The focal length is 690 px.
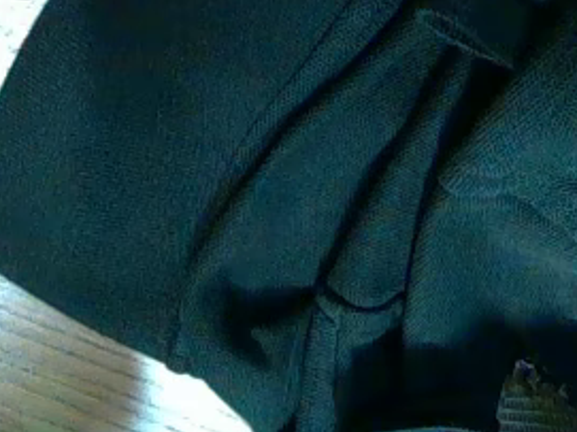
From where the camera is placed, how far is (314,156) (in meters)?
0.159

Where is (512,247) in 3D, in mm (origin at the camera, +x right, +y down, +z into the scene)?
(49, 7, 158)

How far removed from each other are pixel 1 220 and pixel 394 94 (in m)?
0.096

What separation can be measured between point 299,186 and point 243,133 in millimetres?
18

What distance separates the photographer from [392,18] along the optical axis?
14.4 centimetres

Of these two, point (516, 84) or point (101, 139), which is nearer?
point (516, 84)

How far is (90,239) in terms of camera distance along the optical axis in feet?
0.543

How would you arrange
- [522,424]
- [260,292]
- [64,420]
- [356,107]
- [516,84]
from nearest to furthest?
[522,424] → [516,84] → [356,107] → [260,292] → [64,420]

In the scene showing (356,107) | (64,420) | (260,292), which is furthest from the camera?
(64,420)

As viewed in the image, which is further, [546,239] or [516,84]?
[546,239]

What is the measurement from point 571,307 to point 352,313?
51 millimetres

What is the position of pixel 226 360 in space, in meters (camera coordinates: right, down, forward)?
(-0.016, 0.036, 0.175)

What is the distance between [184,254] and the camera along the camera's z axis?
16.9 cm

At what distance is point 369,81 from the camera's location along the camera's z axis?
149mm

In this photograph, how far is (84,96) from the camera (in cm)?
15.2

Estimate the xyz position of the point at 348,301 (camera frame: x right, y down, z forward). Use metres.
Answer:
(0.014, 0.020, 0.171)

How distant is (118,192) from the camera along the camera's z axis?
16.1 cm

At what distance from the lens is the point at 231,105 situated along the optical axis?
0.154 metres

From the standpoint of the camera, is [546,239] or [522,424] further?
[546,239]

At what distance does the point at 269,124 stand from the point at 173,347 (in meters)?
0.063

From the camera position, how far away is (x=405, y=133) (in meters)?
0.156

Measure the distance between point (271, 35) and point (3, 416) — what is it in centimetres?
13.5

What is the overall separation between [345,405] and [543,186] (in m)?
0.076
